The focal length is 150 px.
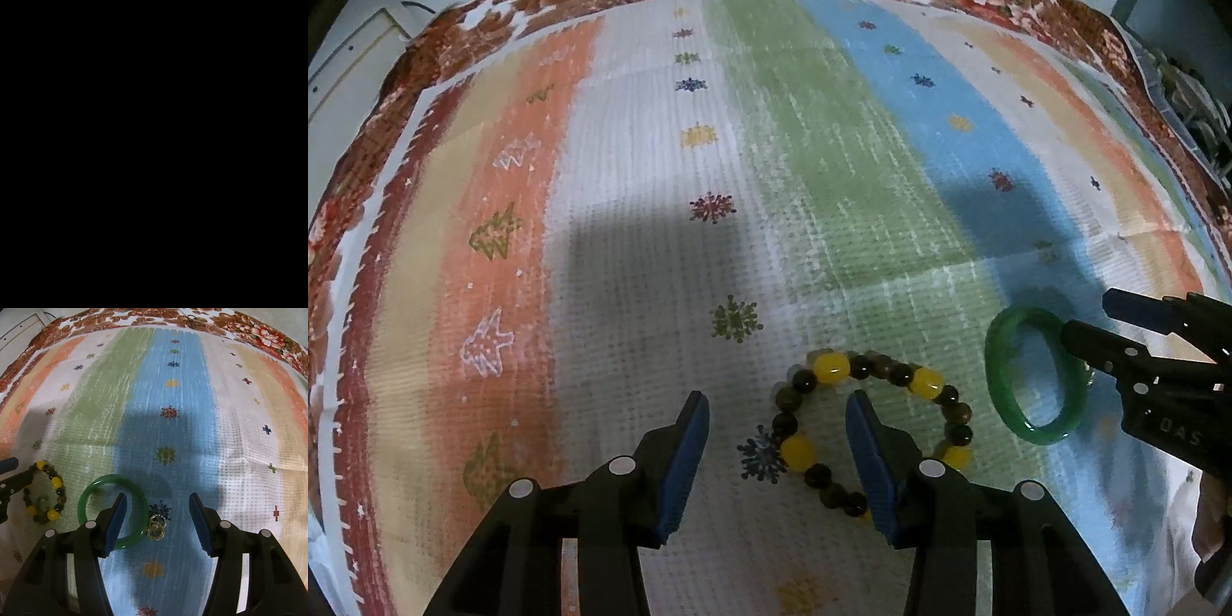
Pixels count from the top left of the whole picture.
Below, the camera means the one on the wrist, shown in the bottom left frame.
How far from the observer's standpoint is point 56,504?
13.1 centimetres

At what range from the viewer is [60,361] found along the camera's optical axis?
9.83 inches

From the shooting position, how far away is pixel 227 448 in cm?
15.2

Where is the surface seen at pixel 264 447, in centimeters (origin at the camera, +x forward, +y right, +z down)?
(15.1, 14.5, -1.8)

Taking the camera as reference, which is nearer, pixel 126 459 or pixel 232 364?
pixel 126 459

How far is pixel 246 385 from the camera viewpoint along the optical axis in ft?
0.641

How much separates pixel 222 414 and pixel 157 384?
0.331ft

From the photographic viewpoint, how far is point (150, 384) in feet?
0.633

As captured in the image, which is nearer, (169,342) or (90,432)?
(90,432)

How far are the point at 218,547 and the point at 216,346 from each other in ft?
1.315

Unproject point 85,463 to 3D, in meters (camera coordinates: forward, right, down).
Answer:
(0.152, -0.077, 0.002)

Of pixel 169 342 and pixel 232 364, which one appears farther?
pixel 169 342

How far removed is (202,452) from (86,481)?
0.129m

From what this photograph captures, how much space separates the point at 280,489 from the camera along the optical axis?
0.131 meters

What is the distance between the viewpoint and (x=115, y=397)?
186 millimetres

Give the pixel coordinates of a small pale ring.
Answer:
(156,531)

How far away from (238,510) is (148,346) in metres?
0.337

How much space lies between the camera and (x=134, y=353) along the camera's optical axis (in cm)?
23.2
